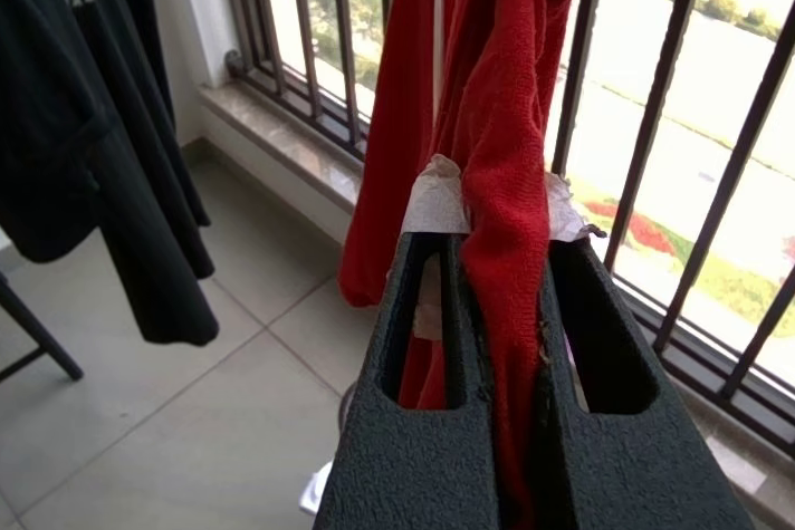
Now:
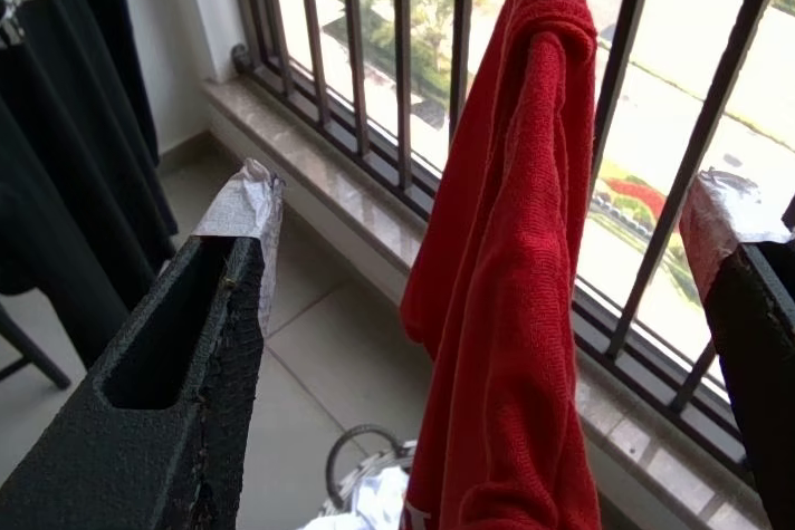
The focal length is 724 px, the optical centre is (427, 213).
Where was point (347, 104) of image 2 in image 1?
[339, 101]
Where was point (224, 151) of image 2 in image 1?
[220, 154]
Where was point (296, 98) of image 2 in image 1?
[289, 96]
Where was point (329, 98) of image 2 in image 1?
[322, 96]
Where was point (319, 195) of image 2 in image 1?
[313, 182]
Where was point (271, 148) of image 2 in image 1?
[267, 143]
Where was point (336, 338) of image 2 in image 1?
[336, 321]
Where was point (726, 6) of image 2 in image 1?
out of view
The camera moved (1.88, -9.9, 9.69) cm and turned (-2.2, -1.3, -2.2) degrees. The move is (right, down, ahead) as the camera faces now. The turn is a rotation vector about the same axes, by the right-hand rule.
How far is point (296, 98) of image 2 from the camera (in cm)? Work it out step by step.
In image 1: (289, 96)
Lens distortion: small
With the camera's turn undone = (289, 96) rotated by (2.2, 1.3, 2.2) degrees = (310, 63)
Shift in y = 63 - 98 = -35 px
Pixels from centre = 63 - 213 = -150 px
Depth = (focal length * move down - pixels from centre * move ahead) / shift = (724 * (-9.9) - (-150) * 9.69) / (-35) = (-7167.6 - (-1453.5)) / (-35) = -5714.1 / (-35) = 163.3 cm
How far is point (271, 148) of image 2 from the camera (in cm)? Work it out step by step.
In image 1: (267, 143)
Lens distortion: small
With the camera's turn undone = (267, 143) rotated by (2.2, 1.3, 2.2) degrees = (287, 109)
Shift in y = 109 - 148 = -39 px
Pixels from centre = 109 - 213 = -104 px
Depth = (focal length * move down - pixels from centre * move ahead) / shift = (724 * (-9.9) - (-104) * 9.69) / (-39) = (-7167.6 - (-1007.76)) / (-39) = -6159.84 / (-39) = 157.9 cm
